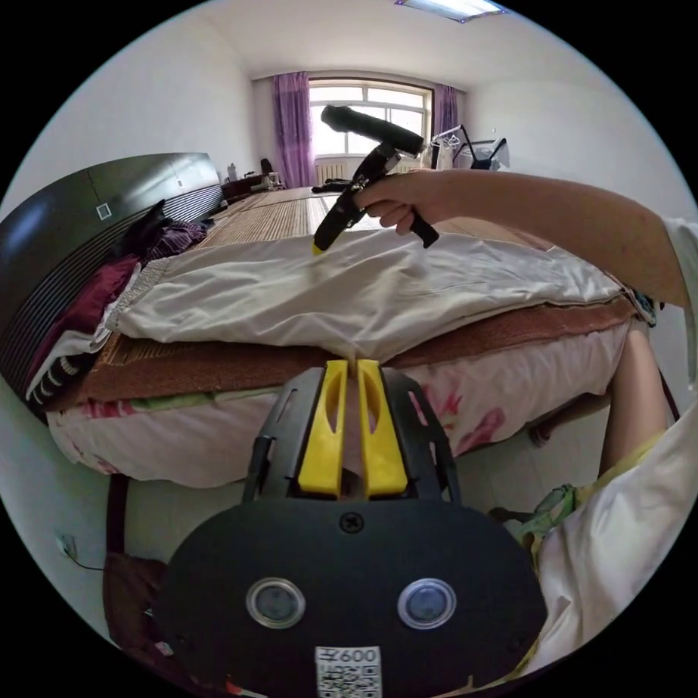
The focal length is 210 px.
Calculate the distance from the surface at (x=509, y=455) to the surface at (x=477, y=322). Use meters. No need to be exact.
1.11 meters
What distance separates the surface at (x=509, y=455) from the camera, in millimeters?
923 millimeters
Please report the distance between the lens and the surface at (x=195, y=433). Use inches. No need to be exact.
11 inches
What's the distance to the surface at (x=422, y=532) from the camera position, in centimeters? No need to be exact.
4 centimeters
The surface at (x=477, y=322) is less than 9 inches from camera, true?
Nope
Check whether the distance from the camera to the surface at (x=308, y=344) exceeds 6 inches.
Yep
